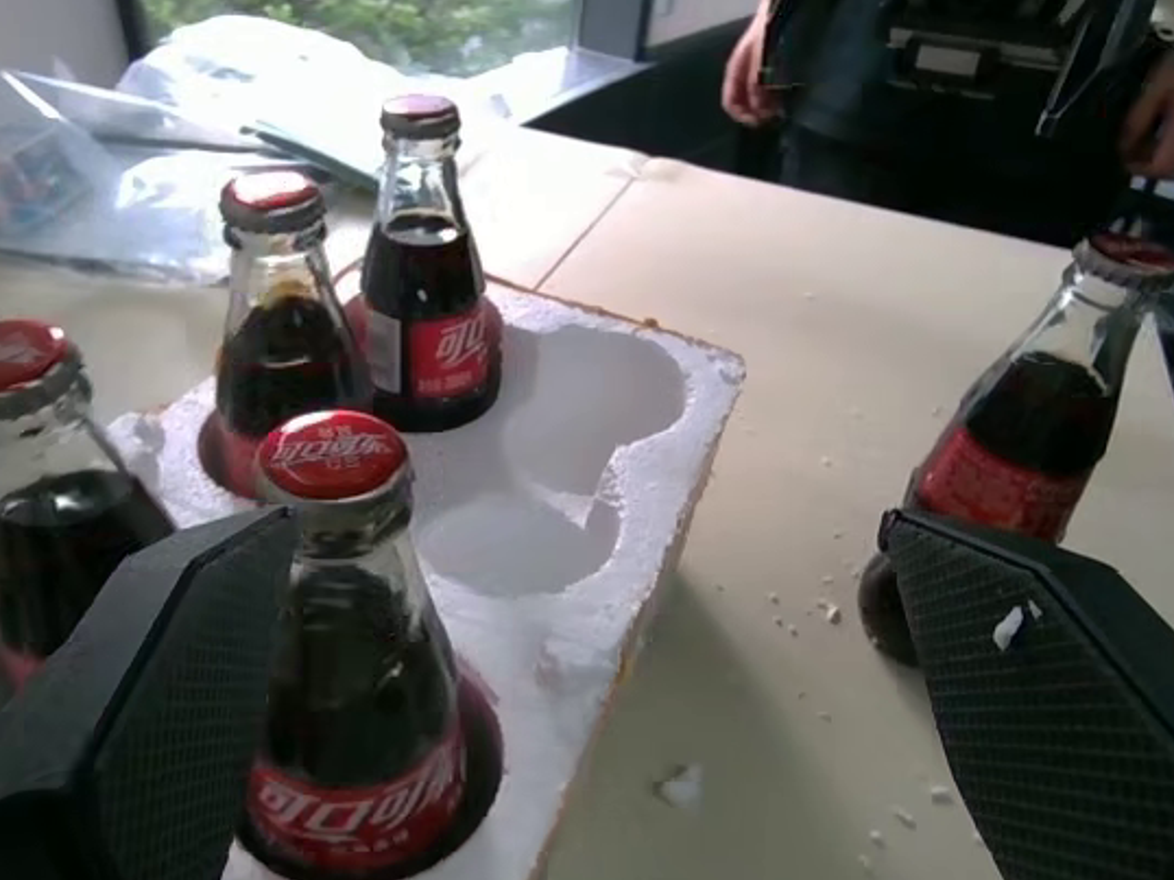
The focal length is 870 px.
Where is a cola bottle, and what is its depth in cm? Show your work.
Position in the image: (428, 324)
Edge pixels: (388, 104), (449, 428)
Apparent size = sqrt((449 - 388)^2 + (428 - 104)^2) = 330 px
True size: about 11.5 cm
Depth = focal length * true size / apparent size = 870 * 11.5 / 330 = 30.3 cm
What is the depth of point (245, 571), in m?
0.08
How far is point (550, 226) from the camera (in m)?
0.65
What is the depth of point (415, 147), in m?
0.29
